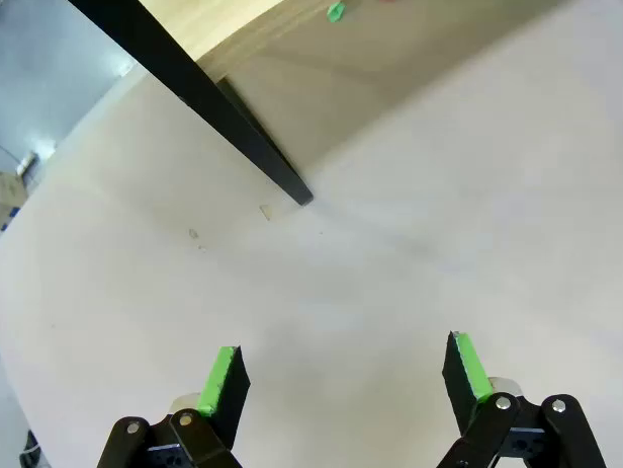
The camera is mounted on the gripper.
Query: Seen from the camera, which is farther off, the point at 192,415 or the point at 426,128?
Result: The point at 426,128.
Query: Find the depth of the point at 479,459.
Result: 6.7 centimetres.
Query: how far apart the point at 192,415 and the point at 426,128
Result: 23.3 centimetres.
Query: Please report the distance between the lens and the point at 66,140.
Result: 149.7 centimetres.
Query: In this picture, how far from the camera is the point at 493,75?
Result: 24.3 centimetres.
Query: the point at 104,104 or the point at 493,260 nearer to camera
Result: The point at 493,260.
